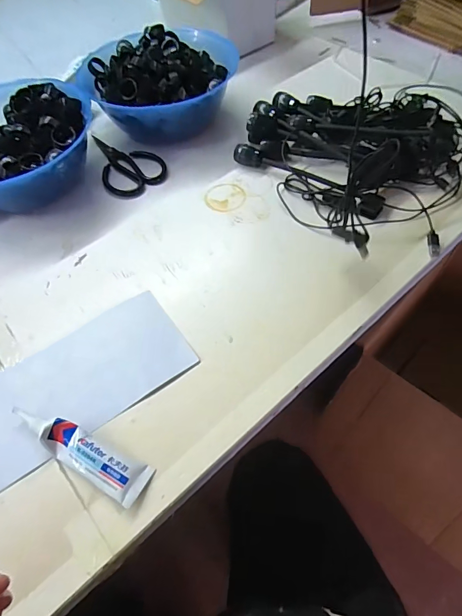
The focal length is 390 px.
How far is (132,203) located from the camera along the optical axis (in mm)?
554

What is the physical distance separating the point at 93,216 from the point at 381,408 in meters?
0.585

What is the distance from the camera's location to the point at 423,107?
55.3cm

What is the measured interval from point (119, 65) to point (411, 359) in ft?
3.032

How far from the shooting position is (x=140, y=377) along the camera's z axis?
402 mm

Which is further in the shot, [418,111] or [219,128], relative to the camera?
[219,128]

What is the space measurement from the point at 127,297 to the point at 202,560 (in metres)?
0.564

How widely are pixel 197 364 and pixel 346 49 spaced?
0.714m

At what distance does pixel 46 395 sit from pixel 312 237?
35.2 cm

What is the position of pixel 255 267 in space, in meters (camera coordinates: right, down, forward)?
(0.031, -0.050, 0.476)

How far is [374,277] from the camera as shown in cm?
45.3

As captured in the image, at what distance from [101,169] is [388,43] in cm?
62.4

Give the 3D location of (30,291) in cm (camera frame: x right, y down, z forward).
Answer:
(-24.6, -2.1, 47.2)

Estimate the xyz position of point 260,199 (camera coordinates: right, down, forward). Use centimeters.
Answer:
(4.0, -15.1, 53.7)

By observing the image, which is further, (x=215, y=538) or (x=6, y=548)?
(x=215, y=538)

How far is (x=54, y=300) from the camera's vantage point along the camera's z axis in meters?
0.462

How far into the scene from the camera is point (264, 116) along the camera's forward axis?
564 millimetres

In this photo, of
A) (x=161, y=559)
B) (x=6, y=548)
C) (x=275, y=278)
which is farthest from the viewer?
(x=161, y=559)

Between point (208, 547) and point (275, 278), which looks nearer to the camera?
point (275, 278)

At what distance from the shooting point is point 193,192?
0.555m

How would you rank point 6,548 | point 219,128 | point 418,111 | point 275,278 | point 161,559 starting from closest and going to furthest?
1. point 6,548
2. point 275,278
3. point 418,111
4. point 219,128
5. point 161,559

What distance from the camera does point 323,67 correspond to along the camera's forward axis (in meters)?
0.726

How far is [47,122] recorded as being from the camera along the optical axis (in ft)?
1.657
